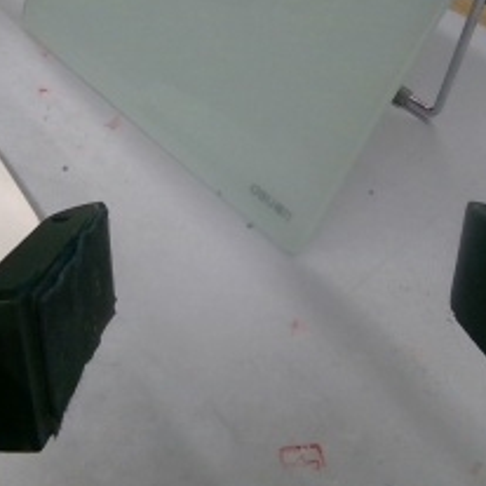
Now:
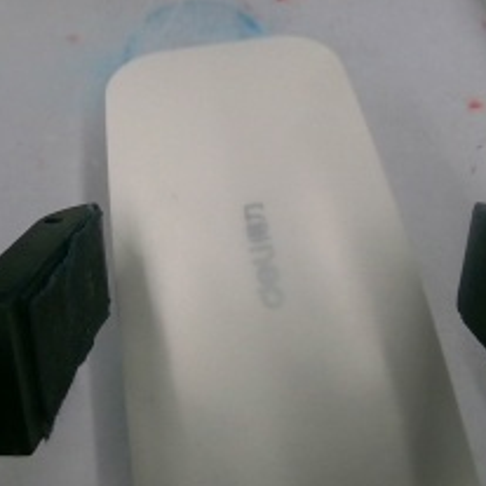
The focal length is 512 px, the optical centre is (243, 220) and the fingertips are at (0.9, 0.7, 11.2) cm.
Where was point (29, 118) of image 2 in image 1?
out of view
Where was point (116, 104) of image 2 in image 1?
out of view
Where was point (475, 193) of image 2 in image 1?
[48, 129]
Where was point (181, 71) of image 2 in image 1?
out of view
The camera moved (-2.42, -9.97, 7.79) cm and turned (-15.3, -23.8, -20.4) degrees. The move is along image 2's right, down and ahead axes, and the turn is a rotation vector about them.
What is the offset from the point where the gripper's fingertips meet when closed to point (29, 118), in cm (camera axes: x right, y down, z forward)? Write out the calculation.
In image 1: out of view, so can't triangulate
Depth by eye: about 15.3 cm
Right of the camera = (x - centre x) * depth / focal length = (29 - 243) * 15.3 / 512 = -6.4 cm
Down from the camera = (y - centre y) * depth / focal length = (118 - 220) * 15.3 / 512 = -3.0 cm
Offset = (right, down, depth) - fingertips = (-6.4, -3.0, 15.3) - (0.9, 0.7, 11.2) = (-7.3, -3.7, 4.1) cm
Would closing now pinch that exact spot? no
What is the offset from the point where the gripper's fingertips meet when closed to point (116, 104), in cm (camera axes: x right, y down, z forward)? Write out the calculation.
In image 1: out of view, so can't triangulate
Depth by eye: about 11.7 cm
Right of the camera = (x - centre x) * depth / focal length = (116 - 243) * 11.7 / 512 = -2.9 cm
Down from the camera = (y - centre y) * depth / focal length = (104 - 220) * 11.7 / 512 = -2.7 cm
Offset = (right, down, depth) - fingertips = (-2.9, -2.7, 11.7) - (0.9, 0.7, 11.2) = (-3.8, -3.4, 0.5) cm
Would closing now pinch that exact spot? no
